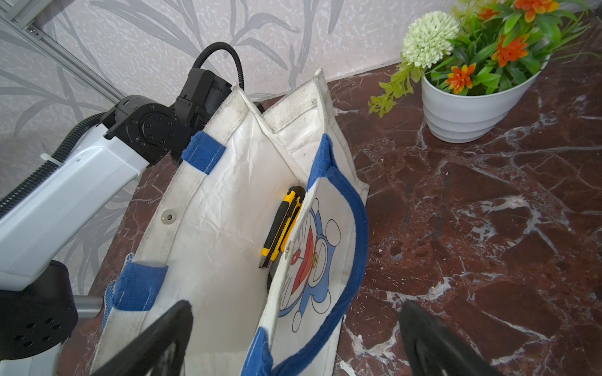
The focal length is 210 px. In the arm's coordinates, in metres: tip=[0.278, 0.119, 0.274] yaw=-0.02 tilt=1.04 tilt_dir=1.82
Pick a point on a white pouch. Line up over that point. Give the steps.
White pouch: pixel (211, 228)
Going straight down, the gripper lands at: (369, 317)
Error right in the picture ≈ -0.164 m
Error up in the picture ≈ 0.092 m
Picture right, in the arm's axes = (cos(yaw), sin(yaw)) = (cos(-0.02), sin(-0.02)) = (1.000, -0.020)
Picture up, in the arm's axes = (-sin(yaw), cos(yaw)) = (0.020, 1.000)
Move = error right · picture right + error up · picture up = -0.164 · (1.000, -0.020) + 0.092 · (0.020, 1.000) = (-0.162, 0.095) m
New position = tip + move = (0.278, 0.119) + (-0.162, 0.095) = (0.116, 0.214) m
Distance to move = √((-0.162)² + 0.095²) = 0.188 m
Lined up before moving (within 0.02 m)? 0.188 ≥ 0.02, so no
